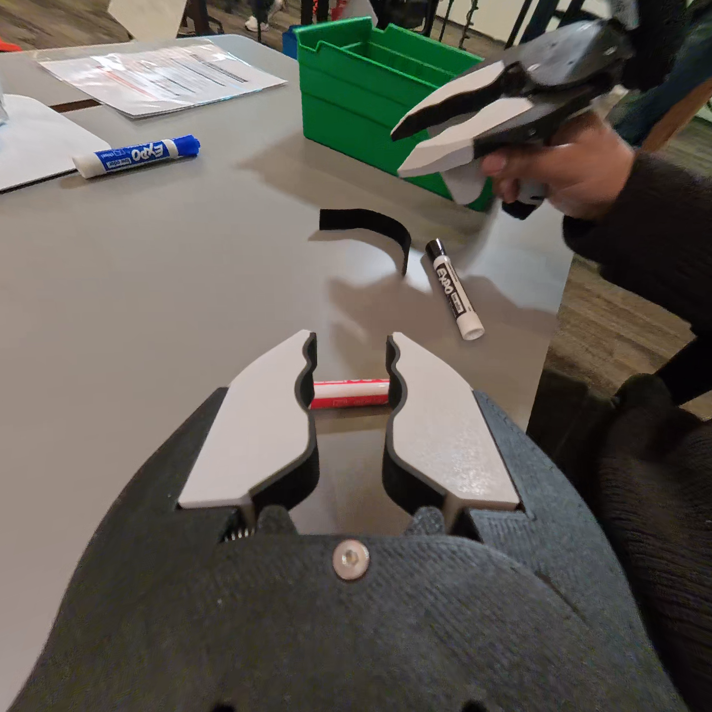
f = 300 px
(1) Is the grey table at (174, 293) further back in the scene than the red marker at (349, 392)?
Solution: yep
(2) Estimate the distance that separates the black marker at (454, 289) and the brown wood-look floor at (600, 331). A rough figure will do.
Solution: 1601 mm
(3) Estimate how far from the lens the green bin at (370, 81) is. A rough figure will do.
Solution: 332 mm
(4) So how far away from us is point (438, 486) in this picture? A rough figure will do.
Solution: 65 mm
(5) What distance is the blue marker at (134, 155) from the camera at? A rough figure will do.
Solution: 298 mm
